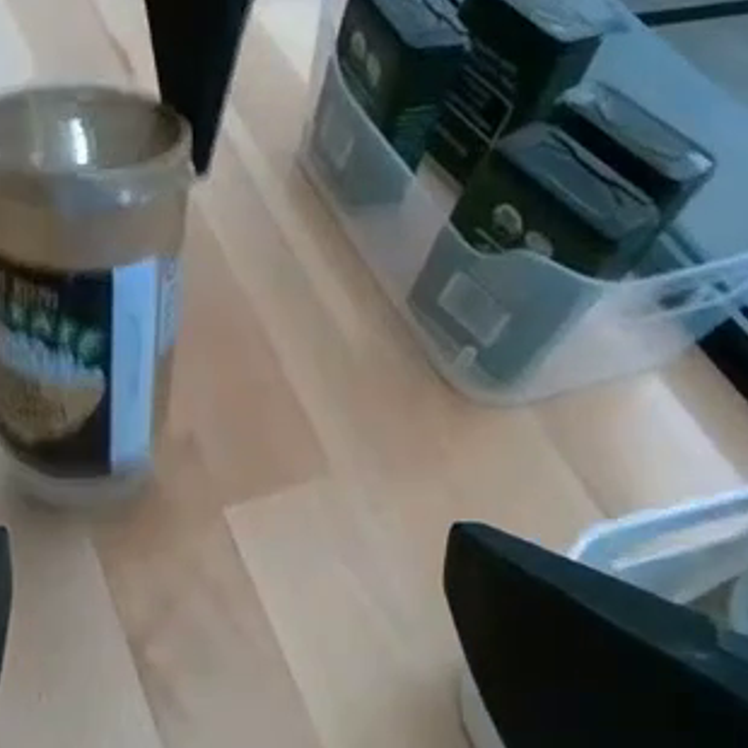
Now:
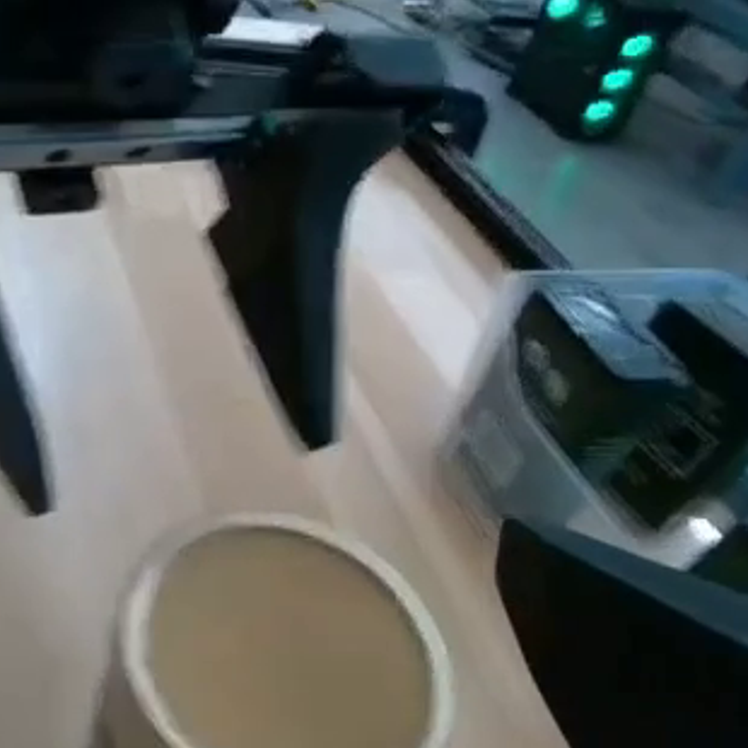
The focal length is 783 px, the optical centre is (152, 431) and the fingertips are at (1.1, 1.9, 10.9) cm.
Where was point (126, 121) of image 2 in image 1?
out of view
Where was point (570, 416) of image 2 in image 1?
[383, 94]
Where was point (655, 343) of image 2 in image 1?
[448, 16]
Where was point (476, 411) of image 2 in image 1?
[322, 109]
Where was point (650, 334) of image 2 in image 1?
[451, 10]
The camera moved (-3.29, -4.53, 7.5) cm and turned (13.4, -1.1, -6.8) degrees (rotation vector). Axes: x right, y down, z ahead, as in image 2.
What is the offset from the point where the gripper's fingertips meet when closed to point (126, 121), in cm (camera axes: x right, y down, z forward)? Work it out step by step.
In image 1: out of view, so can't triangulate
Estimated depth ~ 18.0 cm
Right of the camera = (x - centre x) * depth / focal length = (126 - 152) * 18.0 / 783 = -0.6 cm
Down from the camera = (y - centre y) * depth / focal length = (121 - 431) * 18.0 / 783 = -7.1 cm
Offset = (right, down, depth) - fingertips = (-0.6, -7.1, 18.0) - (1.1, 1.9, 10.9) = (-1.7, -9.0, 7.1) cm
Is that point where the fingertips would close? no
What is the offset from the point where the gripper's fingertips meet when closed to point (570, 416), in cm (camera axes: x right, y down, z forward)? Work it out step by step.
In image 1: (383, 94)
Lens distortion: small
Corrected for the turn = (383, 94) rotated by (-13.4, 1.1, 6.8) degrees = (410, 321)
Disparity in x = 410 - 570 = -160 px
Pixels from centre = 410 - 152 = 258 px
Depth = (focal length * move right - pixels from centre * move ahead) / disparity = (783 * (-3.29) - 258 * 7.5) / (-160) = (-2576.07 - 1935) / (-160) = -4511.07 / (-160) = 28.2 cm
Right of the camera ~ 15.2 cm
Down from the camera ~ -0.6 cm
Offset = (right, down, depth) - fingertips = (15.2, -0.6, 28.2) - (1.1, 1.9, 10.9) = (14.1, -2.5, 17.3) cm
Is that point where the fingertips would close? no
